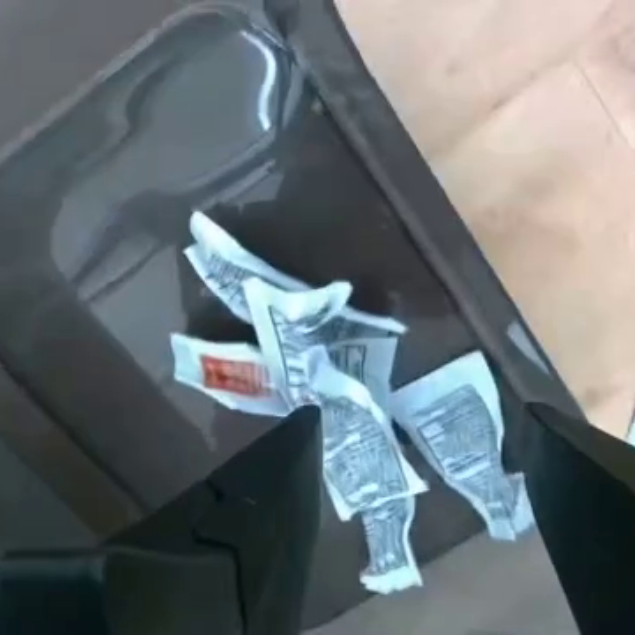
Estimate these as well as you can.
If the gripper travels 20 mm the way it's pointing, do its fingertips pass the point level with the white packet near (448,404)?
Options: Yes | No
No
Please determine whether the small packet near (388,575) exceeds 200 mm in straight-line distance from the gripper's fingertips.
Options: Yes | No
No
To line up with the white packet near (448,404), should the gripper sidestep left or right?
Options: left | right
right
